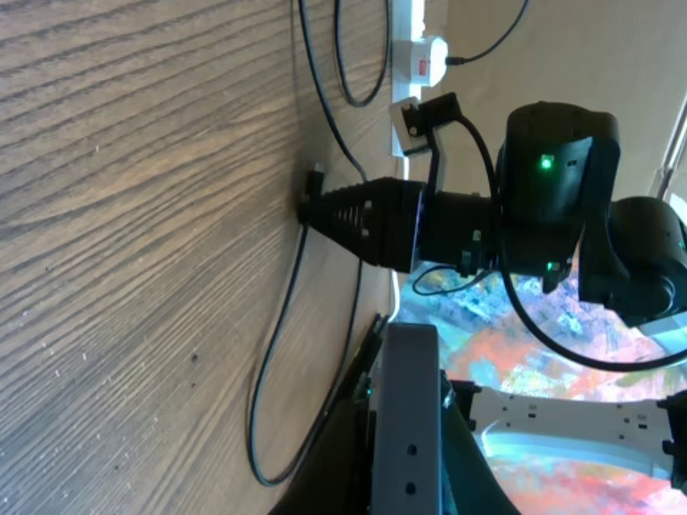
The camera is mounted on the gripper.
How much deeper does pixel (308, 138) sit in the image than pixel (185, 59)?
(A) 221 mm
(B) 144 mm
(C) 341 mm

(B) 144 mm

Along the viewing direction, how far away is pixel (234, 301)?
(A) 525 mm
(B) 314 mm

(B) 314 mm

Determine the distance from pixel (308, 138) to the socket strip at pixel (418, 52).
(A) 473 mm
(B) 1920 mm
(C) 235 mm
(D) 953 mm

(C) 235 mm

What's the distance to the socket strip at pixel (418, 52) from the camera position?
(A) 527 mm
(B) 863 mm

(A) 527 mm

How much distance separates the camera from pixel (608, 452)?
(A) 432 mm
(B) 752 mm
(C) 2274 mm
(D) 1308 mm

(A) 432 mm

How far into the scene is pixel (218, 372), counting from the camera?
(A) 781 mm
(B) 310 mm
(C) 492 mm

(B) 310 mm

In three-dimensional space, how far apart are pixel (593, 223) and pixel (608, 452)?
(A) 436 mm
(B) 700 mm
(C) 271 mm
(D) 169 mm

(C) 271 mm

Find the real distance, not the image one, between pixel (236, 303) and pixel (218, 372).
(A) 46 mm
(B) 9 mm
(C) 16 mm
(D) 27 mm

(A) 46 mm

